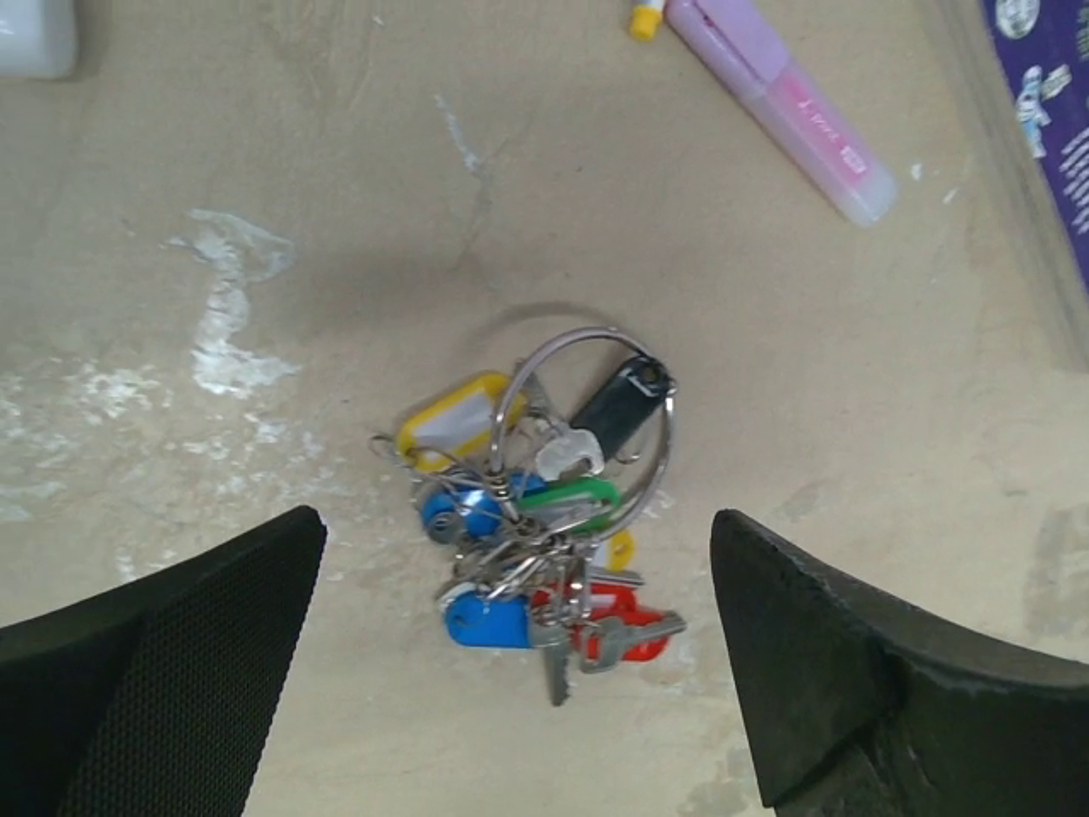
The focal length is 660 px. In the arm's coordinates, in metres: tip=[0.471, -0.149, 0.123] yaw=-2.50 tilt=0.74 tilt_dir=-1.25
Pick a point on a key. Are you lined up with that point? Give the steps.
Key: at (550, 639)
Where the gripper would land if lowered vertically: (452, 445)
Gap right in the image ≈ 0.038 m
Gap up in the image ≈ -0.081 m
Image right, in the arm's axes = (cos(yaw), sin(yaw)) = (cos(-2.50), sin(-2.50)) = (-0.801, -0.598)
Image up, in the arm's axes = (-sin(yaw), cos(yaw)) = (0.598, -0.801)
Move = gap right × image right + gap up × image up = 0.038 × (-0.801, -0.598) + (-0.081) × (0.598, -0.801) = (-0.079, 0.042) m
Target = tip + move = (0.471, -0.149) + (-0.079, 0.042) = (0.392, -0.107) m
Length of the move = √((-0.079)² + 0.042²) = 0.089 m
Lined up (within 0.02 m)? 0.089 ≥ 0.02, so no
